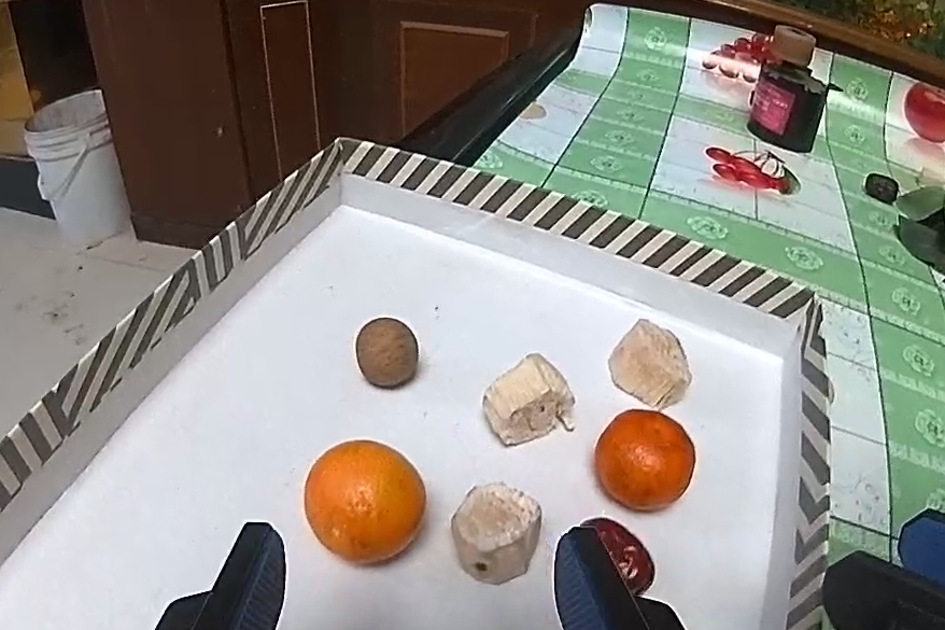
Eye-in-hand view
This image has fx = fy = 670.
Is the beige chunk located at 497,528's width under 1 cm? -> no
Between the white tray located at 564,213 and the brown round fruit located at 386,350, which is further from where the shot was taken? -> white tray
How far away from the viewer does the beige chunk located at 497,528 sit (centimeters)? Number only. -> 18.0
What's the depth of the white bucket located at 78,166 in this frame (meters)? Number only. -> 1.539
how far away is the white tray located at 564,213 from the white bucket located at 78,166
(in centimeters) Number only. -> 167.5
